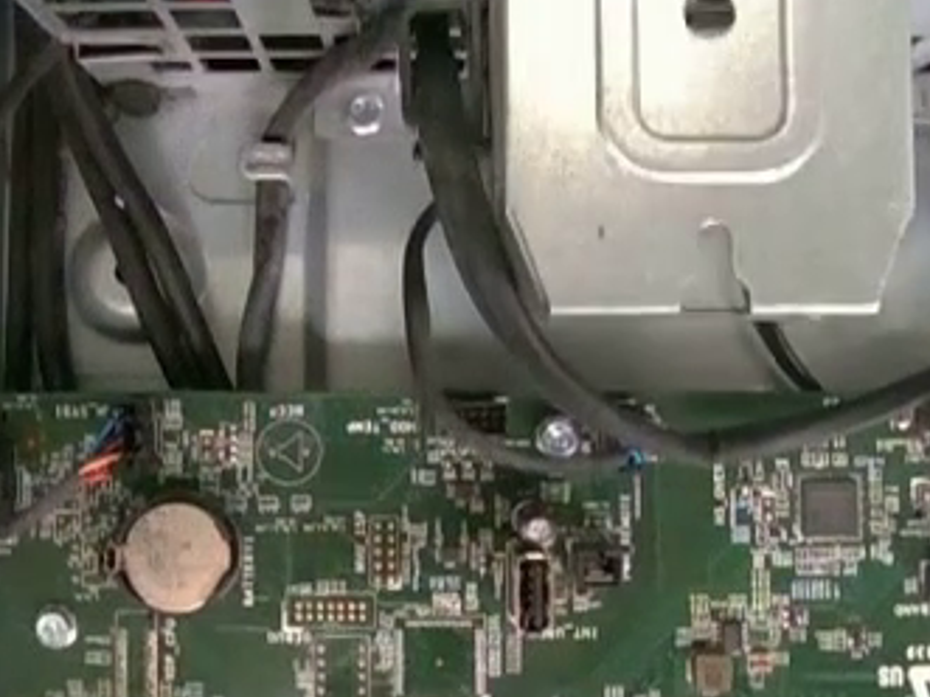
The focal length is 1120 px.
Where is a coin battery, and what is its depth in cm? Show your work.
Pixel: (181, 552)
Edge pixels: (135, 596), (217, 515)
Span in pixels = √((217 − 135)² + (596 − 515)²) = 115 px
Physical span ≈ 2.1 cm
Depth = focal length × physical span / span in pixels = 1120 × 2.1 / 115 = 20.5 cm
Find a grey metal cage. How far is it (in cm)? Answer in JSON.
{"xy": [726, 77], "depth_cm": 13.1}
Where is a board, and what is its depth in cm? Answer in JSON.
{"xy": [361, 498], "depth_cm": 21.0}
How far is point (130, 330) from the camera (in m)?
0.227
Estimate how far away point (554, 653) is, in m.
0.209
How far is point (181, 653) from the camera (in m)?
0.209
